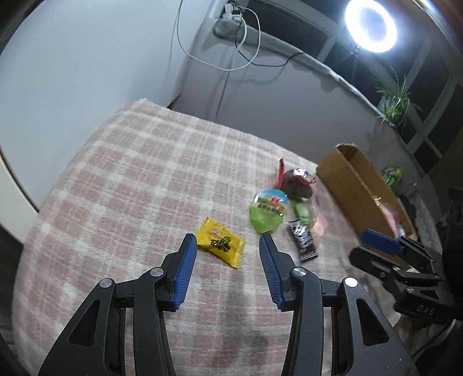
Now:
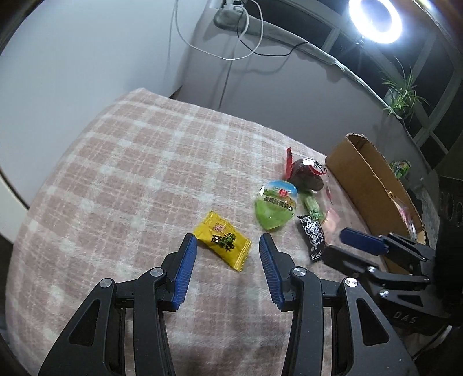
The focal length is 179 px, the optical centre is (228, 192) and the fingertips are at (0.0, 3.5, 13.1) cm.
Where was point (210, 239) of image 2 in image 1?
[209, 244]
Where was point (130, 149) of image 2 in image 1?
[136, 159]
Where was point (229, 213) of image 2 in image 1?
[227, 218]
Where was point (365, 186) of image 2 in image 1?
[353, 194]
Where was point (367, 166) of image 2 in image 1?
[355, 175]
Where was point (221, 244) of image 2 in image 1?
[219, 247]
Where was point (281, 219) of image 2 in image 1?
[273, 224]
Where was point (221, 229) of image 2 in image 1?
[218, 234]
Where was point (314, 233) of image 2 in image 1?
[303, 237]
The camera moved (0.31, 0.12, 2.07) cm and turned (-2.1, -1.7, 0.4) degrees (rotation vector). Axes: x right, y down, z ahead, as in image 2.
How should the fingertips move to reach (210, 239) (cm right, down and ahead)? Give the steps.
Same point in image 1: (209, 244)
Lens distortion: small
With the camera's turn undone = (209, 244) rotated by (2.1, 1.7, -0.4) degrees = (215, 237)
Disparity in x = 215 - 210 = 5 px, too small to triangulate
Estimated depth ≈ 12.5 cm
Right of the camera = (x - centre x) × depth / focal length = (210 - 228) × 12.5 / 179 = -1.3 cm
Down from the camera = (y - centre y) × depth / focal length = (239 - 192) × 12.5 / 179 = 3.3 cm
Offset = (right, down, depth) - fingertips = (-1.3, 3.3, 12.5) - (0.0, 3.5, 13.1) = (-1.3, -0.2, -0.6) cm
Between the fingers? yes
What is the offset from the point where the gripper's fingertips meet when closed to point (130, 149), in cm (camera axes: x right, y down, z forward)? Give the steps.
Same point in image 1: (136, 159)
Lens distortion: too large to triangulate
Estimated depth ≈ 15.8 cm
Right of the camera ≈ -10.0 cm
Down from the camera ≈ -4.4 cm
Offset = (right, down, depth) - fingertips = (-10.0, -4.4, 15.8) - (0.0, 3.5, 13.1) = (-10.0, -7.9, 2.7) cm
Between the fingers? no
